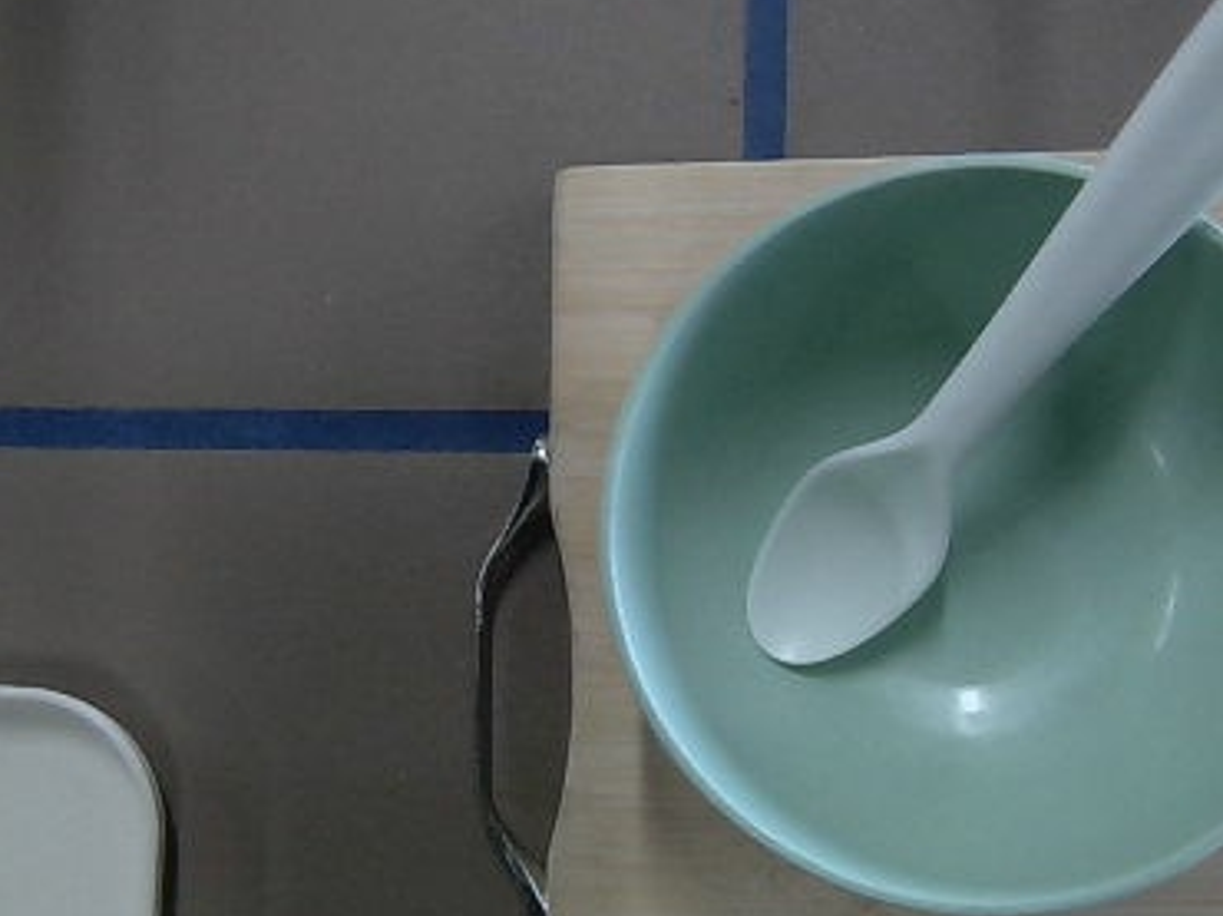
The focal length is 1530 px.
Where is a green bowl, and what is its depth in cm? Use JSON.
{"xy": [1128, 656], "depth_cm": 30.9}
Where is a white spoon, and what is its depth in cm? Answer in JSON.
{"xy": [857, 540], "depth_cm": 31.1}
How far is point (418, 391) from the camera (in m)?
0.373
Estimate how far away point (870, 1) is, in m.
0.367
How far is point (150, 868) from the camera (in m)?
0.371
